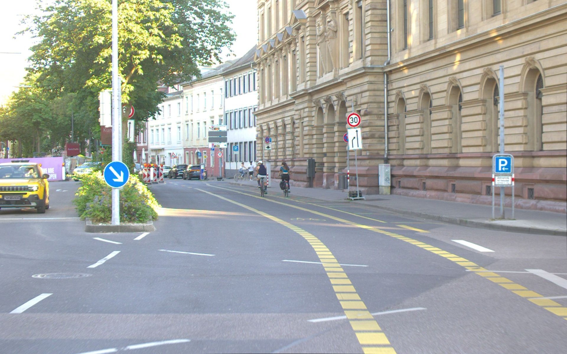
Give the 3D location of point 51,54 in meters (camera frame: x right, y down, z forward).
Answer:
(-8.09, -4.17, 35.61)

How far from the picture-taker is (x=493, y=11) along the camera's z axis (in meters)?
34.7

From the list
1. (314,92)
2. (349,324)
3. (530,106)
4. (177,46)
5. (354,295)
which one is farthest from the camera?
(314,92)

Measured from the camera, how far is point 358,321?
32.3 ft

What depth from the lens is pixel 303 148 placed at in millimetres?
70031

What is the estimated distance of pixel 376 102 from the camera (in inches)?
1818

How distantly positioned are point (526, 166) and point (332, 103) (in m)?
25.6

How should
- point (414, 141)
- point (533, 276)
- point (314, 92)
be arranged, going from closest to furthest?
point (533, 276) → point (414, 141) → point (314, 92)

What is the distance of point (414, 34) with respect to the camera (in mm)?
44951

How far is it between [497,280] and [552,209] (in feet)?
55.7

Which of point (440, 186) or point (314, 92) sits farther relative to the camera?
point (314, 92)

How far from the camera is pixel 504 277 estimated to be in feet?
45.1

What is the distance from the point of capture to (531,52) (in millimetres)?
31352

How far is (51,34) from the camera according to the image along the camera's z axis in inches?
1353

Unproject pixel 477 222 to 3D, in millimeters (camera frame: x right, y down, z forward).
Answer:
(5201, 1302, 26896)

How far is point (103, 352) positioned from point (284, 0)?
69882 mm

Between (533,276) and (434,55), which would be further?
(434,55)

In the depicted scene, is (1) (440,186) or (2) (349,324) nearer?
(2) (349,324)

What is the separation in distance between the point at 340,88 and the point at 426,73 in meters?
13.1

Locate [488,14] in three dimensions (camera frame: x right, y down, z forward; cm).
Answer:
(722, -551, 3541)

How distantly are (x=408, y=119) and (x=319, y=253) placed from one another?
93.2 ft

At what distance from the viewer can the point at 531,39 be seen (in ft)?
103

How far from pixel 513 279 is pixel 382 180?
1279 inches
